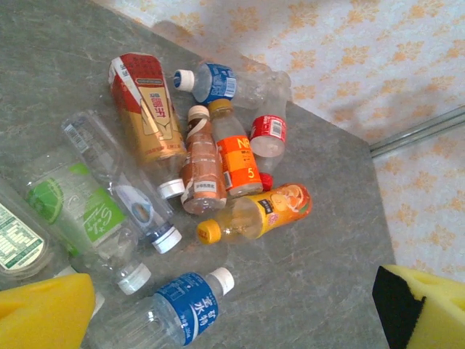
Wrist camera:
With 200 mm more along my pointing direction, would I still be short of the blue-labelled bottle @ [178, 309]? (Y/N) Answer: N
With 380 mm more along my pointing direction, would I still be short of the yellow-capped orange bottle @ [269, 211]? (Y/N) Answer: N
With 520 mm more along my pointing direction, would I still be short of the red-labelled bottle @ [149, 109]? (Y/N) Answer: N
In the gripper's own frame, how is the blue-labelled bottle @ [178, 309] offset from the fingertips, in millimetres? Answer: The hand-frame displacement from the fingertips to the blue-labelled bottle @ [178, 309] is 54 mm to the left, 175 mm down and 130 mm forward.
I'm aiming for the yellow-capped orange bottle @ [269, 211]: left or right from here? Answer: right
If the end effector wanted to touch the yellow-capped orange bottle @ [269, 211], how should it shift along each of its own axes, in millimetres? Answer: It's 51 mm to the right, 150 mm down and 273 mm forward in the gripper's frame.
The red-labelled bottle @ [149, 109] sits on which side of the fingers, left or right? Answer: Left.
